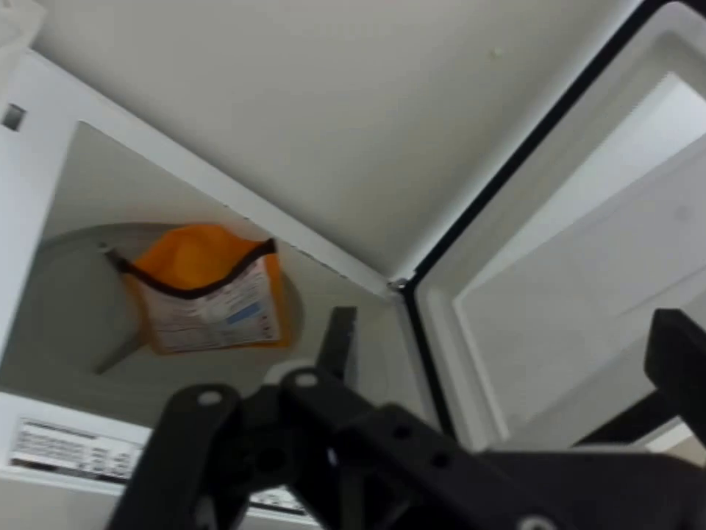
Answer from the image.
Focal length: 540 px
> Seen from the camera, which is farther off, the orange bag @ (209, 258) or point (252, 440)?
That would be the orange bag @ (209, 258).
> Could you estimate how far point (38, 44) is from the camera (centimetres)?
About 40.7 cm.
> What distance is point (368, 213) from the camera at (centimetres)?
Estimated at 56.8 cm.
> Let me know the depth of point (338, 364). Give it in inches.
4.9 in.
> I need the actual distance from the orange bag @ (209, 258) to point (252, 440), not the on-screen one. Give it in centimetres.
Roughly 41.9 cm in a straight line.
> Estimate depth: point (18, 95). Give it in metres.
Looks like 0.387 m.
